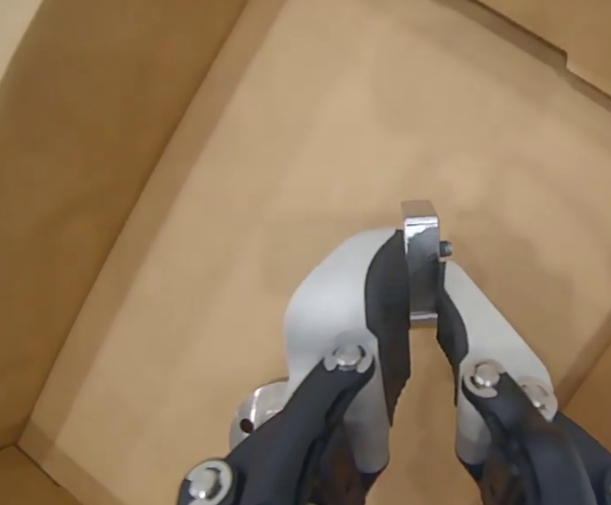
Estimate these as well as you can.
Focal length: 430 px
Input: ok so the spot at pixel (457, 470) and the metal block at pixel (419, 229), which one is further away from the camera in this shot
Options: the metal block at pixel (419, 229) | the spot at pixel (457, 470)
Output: the spot at pixel (457, 470)
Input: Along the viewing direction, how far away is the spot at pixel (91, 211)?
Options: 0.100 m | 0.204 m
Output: 0.204 m
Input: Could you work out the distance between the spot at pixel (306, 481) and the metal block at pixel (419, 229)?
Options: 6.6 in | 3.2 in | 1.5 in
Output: 3.2 in
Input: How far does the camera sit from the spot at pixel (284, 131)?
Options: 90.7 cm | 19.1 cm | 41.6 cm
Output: 19.1 cm
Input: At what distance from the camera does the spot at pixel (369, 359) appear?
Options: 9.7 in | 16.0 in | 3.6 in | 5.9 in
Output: 3.6 in
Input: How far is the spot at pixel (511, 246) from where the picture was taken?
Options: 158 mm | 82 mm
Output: 158 mm
